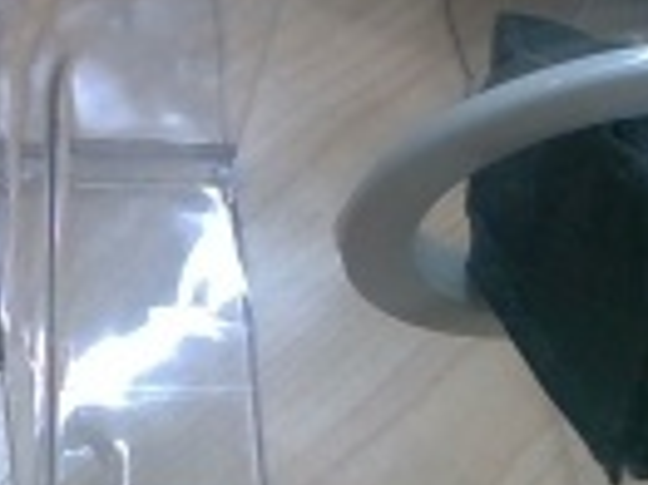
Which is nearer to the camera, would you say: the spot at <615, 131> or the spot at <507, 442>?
spot at <615, 131>
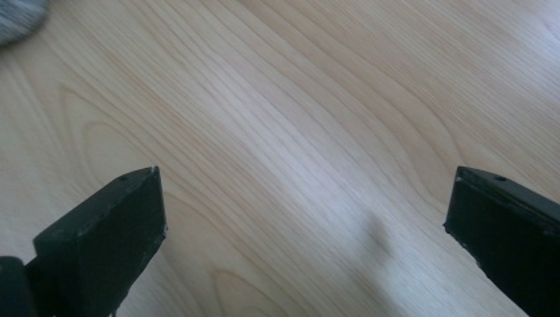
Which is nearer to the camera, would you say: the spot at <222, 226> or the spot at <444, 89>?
spot at <222, 226>
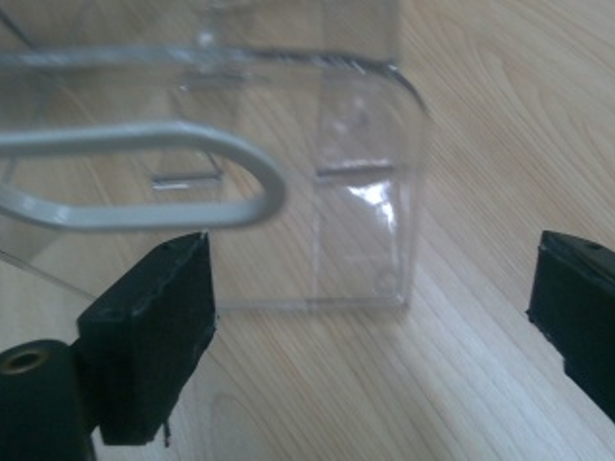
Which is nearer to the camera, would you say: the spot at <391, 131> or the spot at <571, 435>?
spot at <571, 435>
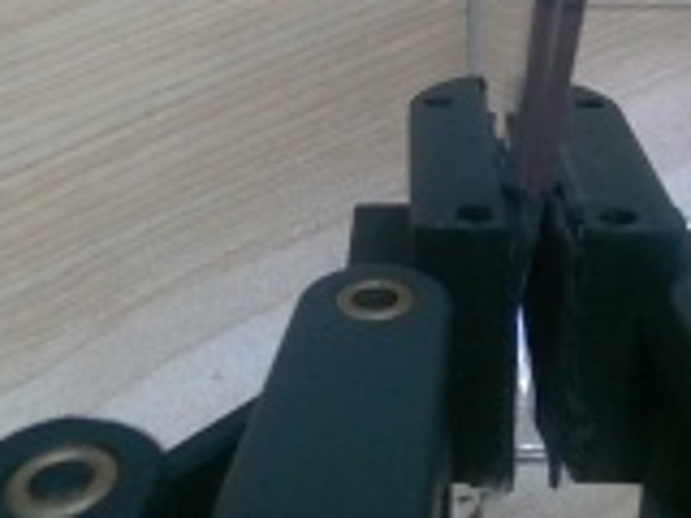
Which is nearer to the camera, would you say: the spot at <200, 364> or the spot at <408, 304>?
spot at <408, 304>
